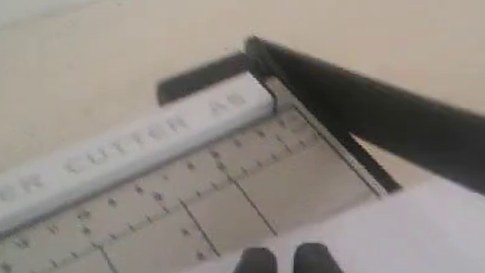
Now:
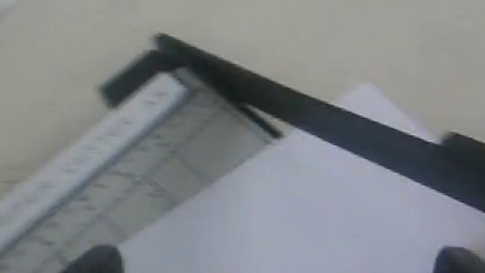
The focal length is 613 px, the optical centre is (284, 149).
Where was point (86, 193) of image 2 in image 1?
[89, 207]
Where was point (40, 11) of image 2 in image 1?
[118, 11]
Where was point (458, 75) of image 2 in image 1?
out of view
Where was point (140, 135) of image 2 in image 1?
[192, 147]
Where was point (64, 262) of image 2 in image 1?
out of view
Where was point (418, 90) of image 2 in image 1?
out of view
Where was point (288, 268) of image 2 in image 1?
out of view
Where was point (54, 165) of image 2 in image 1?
[56, 157]
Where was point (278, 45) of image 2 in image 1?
hidden
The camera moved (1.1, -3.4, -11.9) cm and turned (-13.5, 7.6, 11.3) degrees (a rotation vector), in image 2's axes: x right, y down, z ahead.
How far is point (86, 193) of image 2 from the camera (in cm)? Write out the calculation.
Same point in image 1: (89, 207)
Lens distortion: small
With the camera's turn undone = (89, 207) rotated by (13.5, -7.6, -11.3) degrees = (-3, 109)
Shift in x = -3 - 86 = -89 px
Pixels from centre = -3 - 284 = -287 px
Depth = (focal length * move right - pixels from centre * move ahead) / shift = (613 * 1.1 - (-287) * (-11.9)) / (-89) = (674.3 - 3415.3) / (-89) = -2741 / (-89) = 30.8 cm
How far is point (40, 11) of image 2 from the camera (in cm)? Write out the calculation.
Same point in image 1: (118, 11)
Lens distortion: small
With the camera's turn undone = (118, 11) rotated by (13.5, -7.6, -11.3) degrees = (-34, -113)
Shift in y = -113 - 11 = -124 px
Pixels from centre = -113 - 149 = -262 px
Depth = (focal length * move down - pixels from centre * move ahead) / shift = (613 * (-3.4) - (-262) * (-11.9)) / (-124) = (-2084.2 - 3117.8) / (-124) = -5202 / (-124) = 42.0 cm
